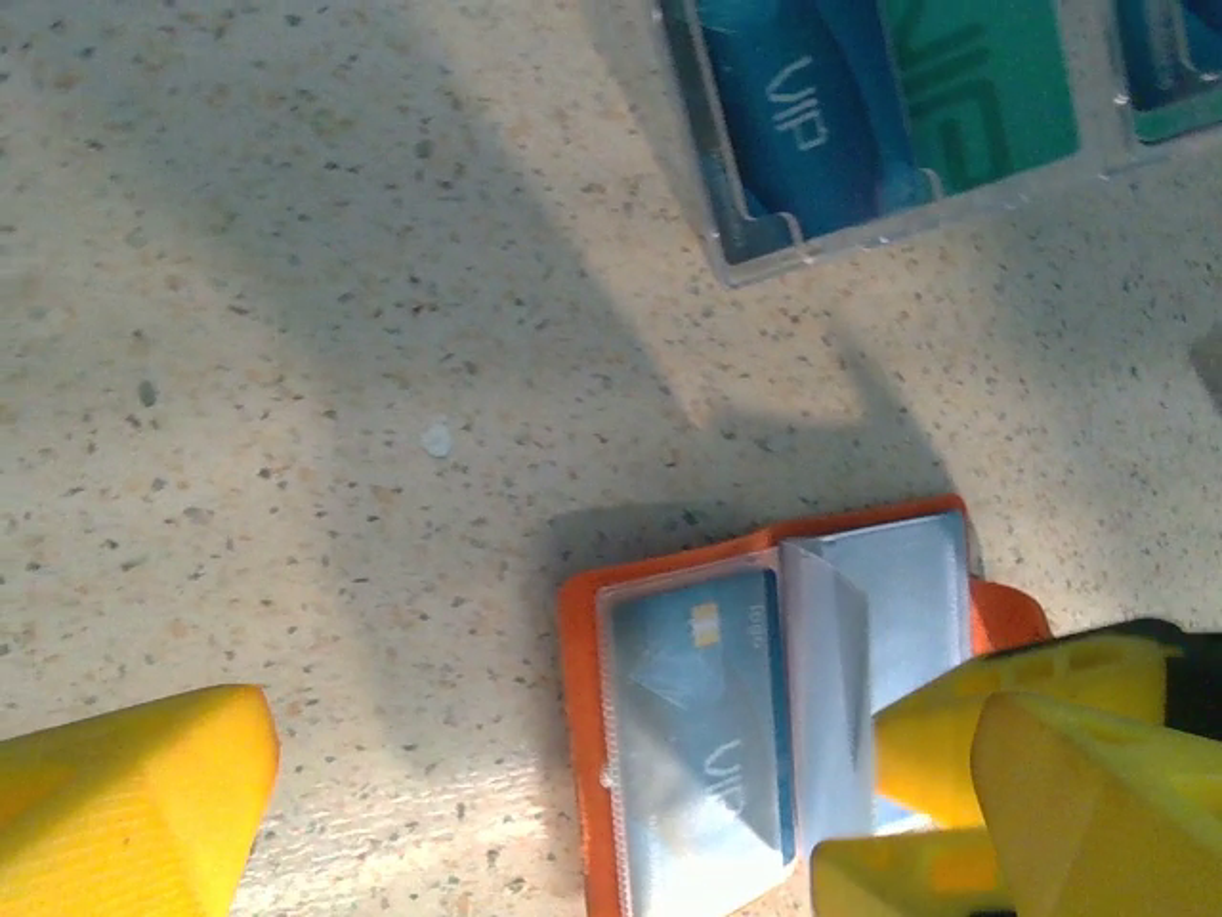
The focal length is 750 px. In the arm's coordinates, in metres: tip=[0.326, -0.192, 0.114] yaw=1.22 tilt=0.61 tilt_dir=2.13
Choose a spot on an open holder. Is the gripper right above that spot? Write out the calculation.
Open holder: at (841, 612)
Going straight down, the gripper lands at: (463, 592)
Gap right in the picture ≈ 0.106 m
Gap up in the picture ≈ -0.010 m
Picture right, in the arm's axes = (cos(yaw), sin(yaw)) = (cos(1.22), sin(1.22)) = (0.344, 0.939)
Picture up, in the arm's axes = (-sin(yaw), cos(yaw)) = (-0.939, 0.344)
Move = gap right × picture right + gap up × picture up = 0.106 × (0.344, 0.939) + (-0.010) × (-0.939, 0.344) = (0.046, 0.096) m
Target = tip + move = (0.326, -0.192) + (0.046, 0.096) = (0.372, -0.096) m
Length of the move = √(0.046² + 0.096²) = 0.106 m
Lined up (within 0.02 m)? 0.106 ≥ 0.02, so no
